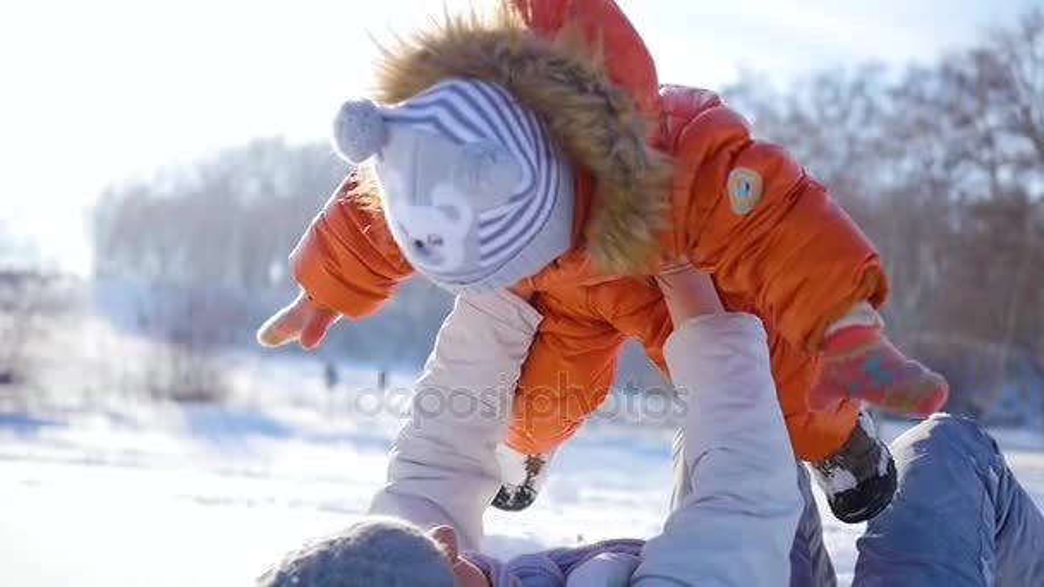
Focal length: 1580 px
camera-to-striped knit hat at (464, 182) distance (feet)	4
farther from viewpoint the dark boot at (857, 474) vs the red mitten at (874, 375)	dark boot
distance the dark boot at (857, 474) to the striped knit hat at (464, 182) (feet)	2
